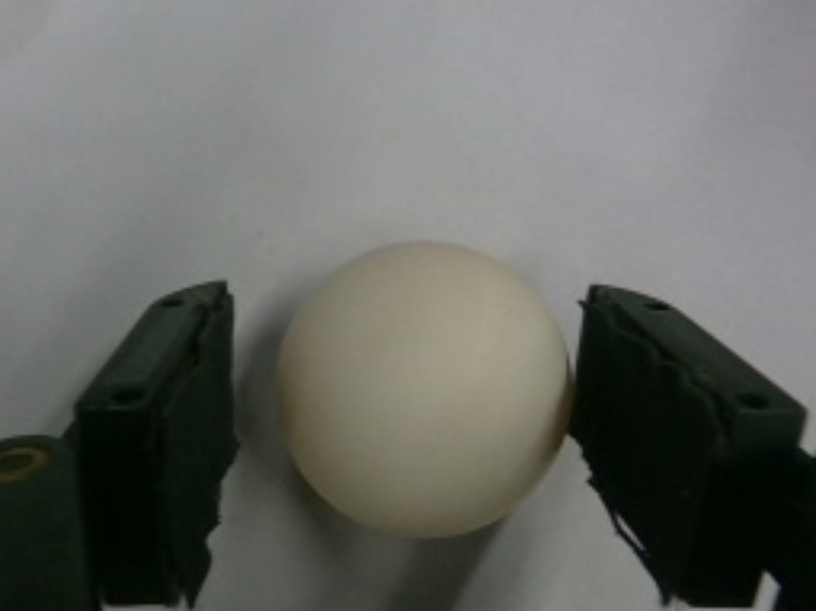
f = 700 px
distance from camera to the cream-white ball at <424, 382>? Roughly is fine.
8 cm

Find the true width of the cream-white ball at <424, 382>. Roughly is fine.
4 cm

